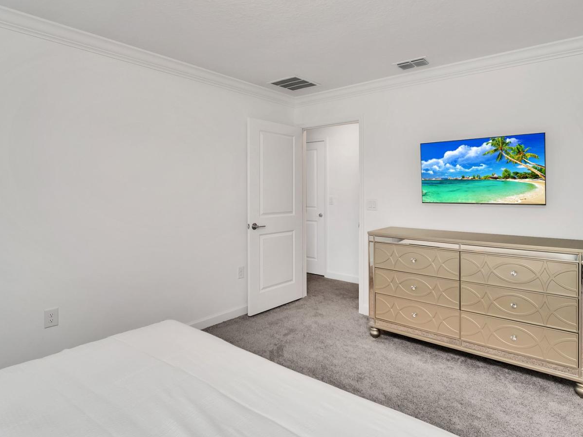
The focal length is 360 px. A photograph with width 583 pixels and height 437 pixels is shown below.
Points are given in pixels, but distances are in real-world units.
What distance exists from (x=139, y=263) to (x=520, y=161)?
327 centimetres

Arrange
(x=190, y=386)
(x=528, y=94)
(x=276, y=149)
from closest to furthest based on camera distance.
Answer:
(x=190, y=386) < (x=528, y=94) < (x=276, y=149)

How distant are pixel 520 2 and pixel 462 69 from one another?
1.04 metres

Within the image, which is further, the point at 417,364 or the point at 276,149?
the point at 276,149

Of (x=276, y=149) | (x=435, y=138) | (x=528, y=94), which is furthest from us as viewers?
(x=276, y=149)

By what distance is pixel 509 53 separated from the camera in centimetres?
275

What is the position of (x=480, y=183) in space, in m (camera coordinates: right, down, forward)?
(1.66, -0.31, 3.01)

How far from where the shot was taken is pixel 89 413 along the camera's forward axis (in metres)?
1.35

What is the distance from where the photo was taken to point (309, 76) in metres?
3.52

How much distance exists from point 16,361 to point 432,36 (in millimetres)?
3623

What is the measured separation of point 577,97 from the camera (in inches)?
99.6

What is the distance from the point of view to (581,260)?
2252 mm

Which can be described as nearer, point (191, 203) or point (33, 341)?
point (33, 341)

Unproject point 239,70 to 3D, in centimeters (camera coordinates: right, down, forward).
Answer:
(-49, -142, 339)

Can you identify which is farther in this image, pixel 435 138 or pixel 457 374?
pixel 435 138

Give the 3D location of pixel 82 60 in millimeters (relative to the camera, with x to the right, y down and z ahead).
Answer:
(-1534, -1178, 2721)

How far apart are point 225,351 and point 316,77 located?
9.03ft

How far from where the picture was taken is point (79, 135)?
108 inches

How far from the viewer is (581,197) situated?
2.57 metres

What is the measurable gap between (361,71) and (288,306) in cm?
269

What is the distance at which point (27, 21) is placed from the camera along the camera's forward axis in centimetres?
241

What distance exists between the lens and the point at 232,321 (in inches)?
151

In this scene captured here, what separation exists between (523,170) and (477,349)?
4.82ft
